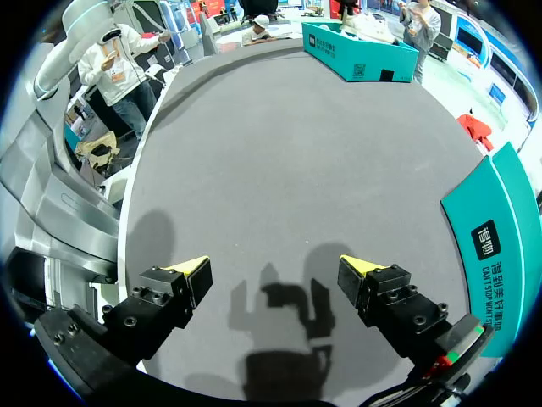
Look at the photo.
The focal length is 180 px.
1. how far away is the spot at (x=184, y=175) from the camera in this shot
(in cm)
The depth is 32.5 cm.
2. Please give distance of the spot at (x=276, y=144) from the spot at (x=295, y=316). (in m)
Estimated: 0.283 m.
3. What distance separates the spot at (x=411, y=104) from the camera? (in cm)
Estimated at 34.8 cm.
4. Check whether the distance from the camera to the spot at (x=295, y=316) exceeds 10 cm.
Yes
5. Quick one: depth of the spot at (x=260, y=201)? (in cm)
Roughly 27.4 cm from the viewpoint.
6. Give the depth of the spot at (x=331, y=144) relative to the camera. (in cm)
Maybe 30.7 cm.
